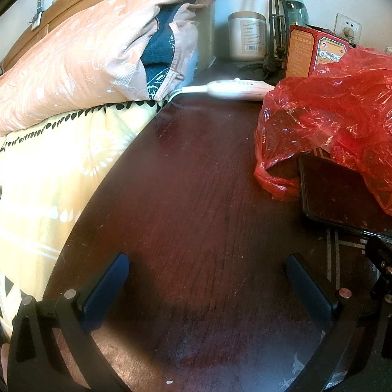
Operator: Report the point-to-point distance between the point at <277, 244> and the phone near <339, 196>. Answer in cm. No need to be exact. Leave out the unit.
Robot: 6
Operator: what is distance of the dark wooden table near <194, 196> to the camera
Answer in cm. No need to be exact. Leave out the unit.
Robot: 14
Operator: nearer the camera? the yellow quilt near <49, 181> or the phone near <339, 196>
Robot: phone
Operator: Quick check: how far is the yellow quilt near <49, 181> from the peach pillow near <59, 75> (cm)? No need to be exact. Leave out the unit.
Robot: 14
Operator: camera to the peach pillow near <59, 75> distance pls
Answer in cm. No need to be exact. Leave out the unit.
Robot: 22
